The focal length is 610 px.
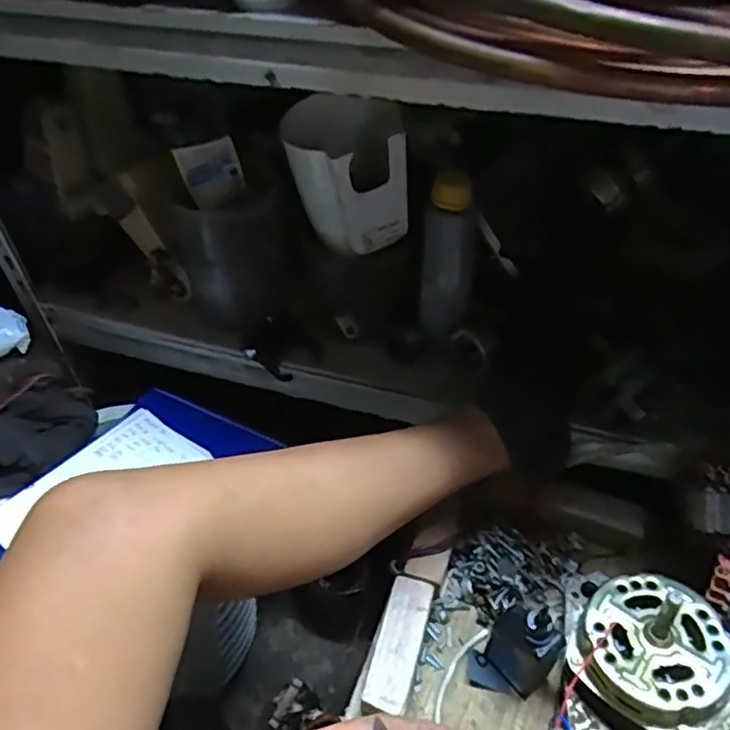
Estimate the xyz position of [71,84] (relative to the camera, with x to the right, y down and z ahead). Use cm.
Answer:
(-26.6, -25.4, 55.4)

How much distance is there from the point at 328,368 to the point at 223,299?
0.165 m

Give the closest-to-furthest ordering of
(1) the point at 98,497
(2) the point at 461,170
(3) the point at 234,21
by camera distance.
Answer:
1. (1) the point at 98,497
2. (3) the point at 234,21
3. (2) the point at 461,170

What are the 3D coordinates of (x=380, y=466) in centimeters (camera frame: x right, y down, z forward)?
(1.3, 8.7, 52.4)

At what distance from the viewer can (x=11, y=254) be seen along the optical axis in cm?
73.7

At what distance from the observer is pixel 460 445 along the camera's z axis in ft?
1.868

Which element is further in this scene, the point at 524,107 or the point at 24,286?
the point at 24,286

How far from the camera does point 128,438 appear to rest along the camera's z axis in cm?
73.4

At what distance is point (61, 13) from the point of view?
0.480m

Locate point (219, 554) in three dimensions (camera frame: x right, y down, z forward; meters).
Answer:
(-0.100, 0.131, 0.420)

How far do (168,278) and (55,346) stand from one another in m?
0.177

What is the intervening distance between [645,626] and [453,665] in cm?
18.2

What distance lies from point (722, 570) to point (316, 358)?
46.8 centimetres

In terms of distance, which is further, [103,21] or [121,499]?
[103,21]

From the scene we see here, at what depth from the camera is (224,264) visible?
0.738 meters

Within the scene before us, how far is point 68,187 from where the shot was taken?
0.775m

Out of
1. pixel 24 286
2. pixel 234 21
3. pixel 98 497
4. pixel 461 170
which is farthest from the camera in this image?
pixel 24 286

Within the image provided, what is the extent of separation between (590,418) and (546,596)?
190 millimetres

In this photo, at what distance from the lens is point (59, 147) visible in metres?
0.697

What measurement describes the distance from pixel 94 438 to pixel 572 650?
56.9 centimetres

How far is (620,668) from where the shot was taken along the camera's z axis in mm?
487

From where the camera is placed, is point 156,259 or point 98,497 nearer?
point 98,497

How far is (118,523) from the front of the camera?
390mm
